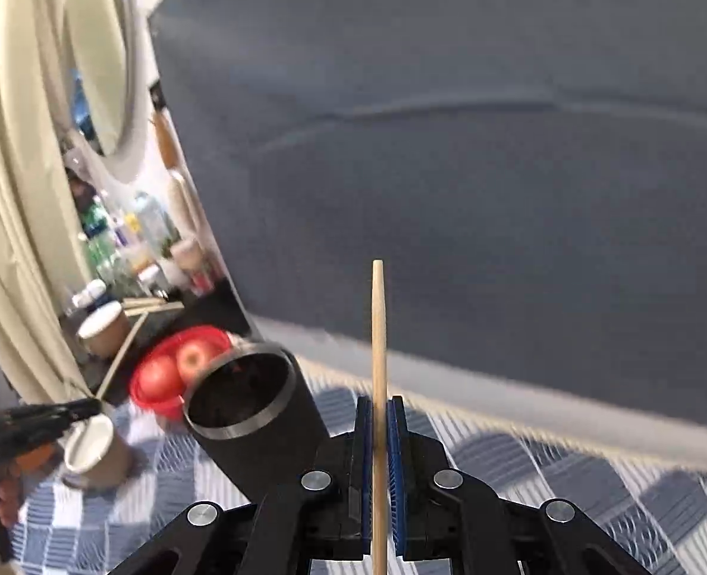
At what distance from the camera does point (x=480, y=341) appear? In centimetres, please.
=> Its depth is about 39.4 cm.
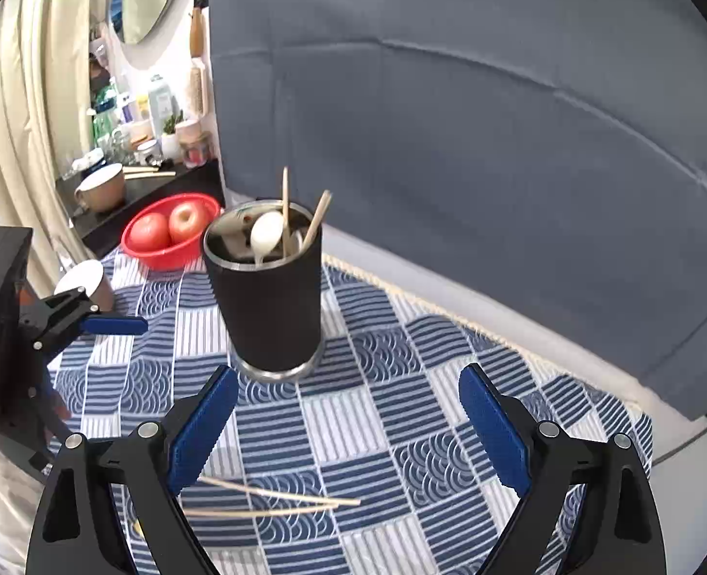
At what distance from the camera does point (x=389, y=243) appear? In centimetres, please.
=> Its depth is about 46.7 cm.
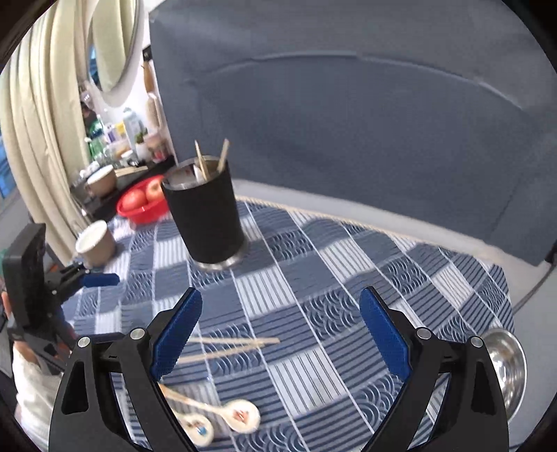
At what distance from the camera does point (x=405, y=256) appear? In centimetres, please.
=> Its depth is about 33.6 cm.
